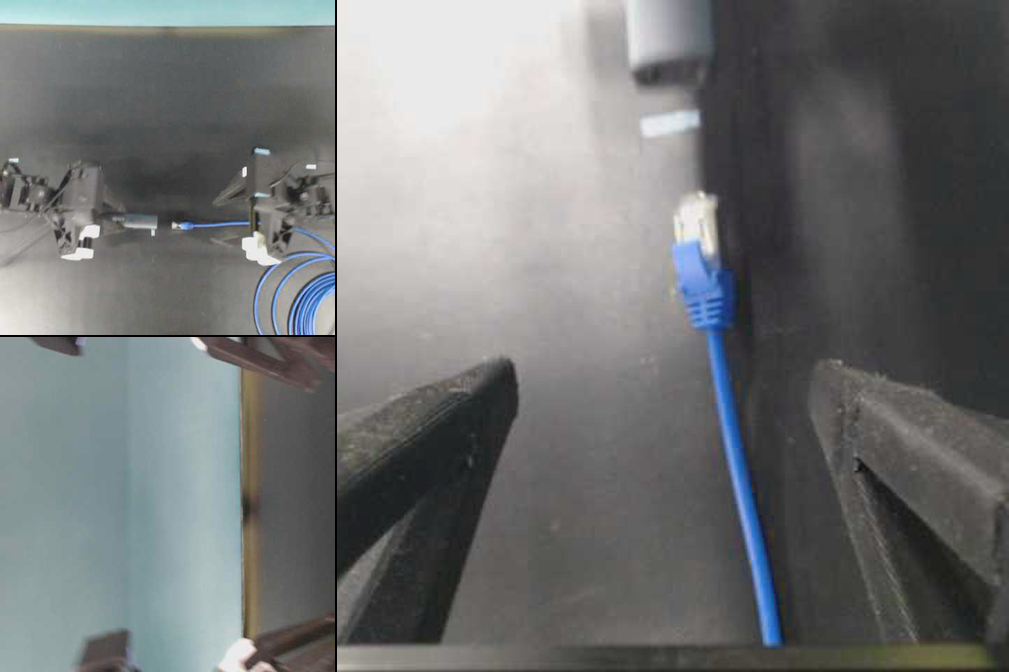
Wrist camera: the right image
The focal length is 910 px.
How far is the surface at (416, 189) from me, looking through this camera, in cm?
26.9
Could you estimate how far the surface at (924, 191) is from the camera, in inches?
9.6
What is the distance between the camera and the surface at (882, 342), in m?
0.232
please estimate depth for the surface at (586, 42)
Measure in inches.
10.8
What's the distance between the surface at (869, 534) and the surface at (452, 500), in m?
0.064
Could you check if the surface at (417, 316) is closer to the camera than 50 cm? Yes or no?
Yes.
